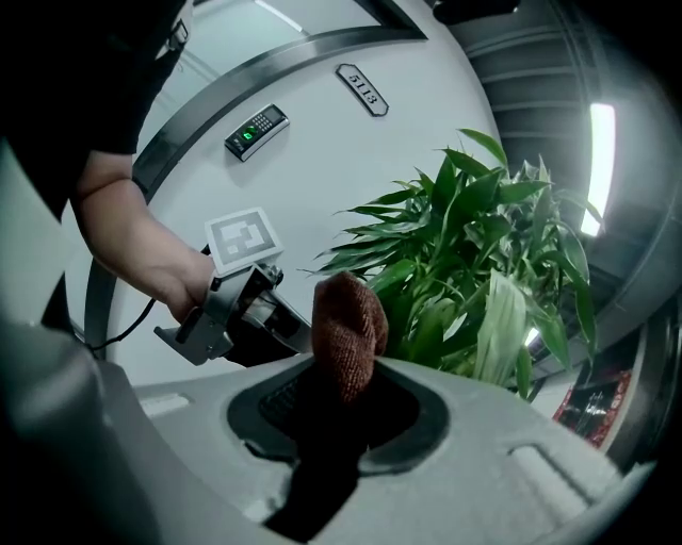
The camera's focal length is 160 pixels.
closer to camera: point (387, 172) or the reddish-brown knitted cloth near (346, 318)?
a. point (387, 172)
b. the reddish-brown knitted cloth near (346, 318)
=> b
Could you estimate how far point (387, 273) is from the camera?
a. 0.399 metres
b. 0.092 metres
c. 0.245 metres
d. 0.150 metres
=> c
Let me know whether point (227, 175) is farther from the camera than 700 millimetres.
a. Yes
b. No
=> b
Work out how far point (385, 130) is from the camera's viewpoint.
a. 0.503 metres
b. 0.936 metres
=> a
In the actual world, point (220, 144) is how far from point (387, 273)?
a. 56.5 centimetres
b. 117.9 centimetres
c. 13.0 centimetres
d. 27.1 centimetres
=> a
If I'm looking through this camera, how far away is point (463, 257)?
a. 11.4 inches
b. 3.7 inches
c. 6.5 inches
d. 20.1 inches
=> a
